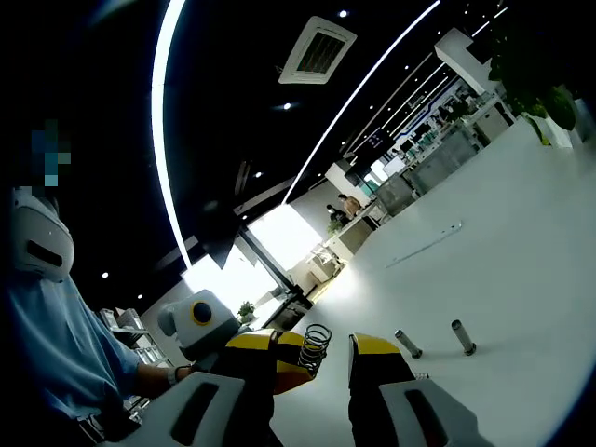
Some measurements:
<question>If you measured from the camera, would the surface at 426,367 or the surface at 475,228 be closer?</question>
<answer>surface at 426,367</answer>
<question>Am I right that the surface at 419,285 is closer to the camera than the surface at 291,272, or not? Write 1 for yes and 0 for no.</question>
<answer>1</answer>
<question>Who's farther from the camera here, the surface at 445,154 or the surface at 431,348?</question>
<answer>surface at 445,154</answer>
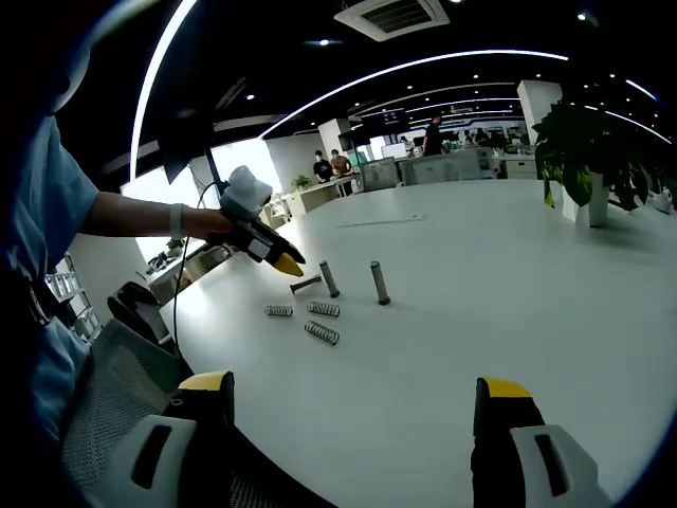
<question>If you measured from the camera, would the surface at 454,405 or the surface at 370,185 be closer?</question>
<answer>surface at 454,405</answer>
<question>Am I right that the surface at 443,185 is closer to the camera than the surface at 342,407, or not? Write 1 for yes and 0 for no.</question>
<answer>0</answer>
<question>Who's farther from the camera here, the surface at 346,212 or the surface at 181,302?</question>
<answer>surface at 346,212</answer>
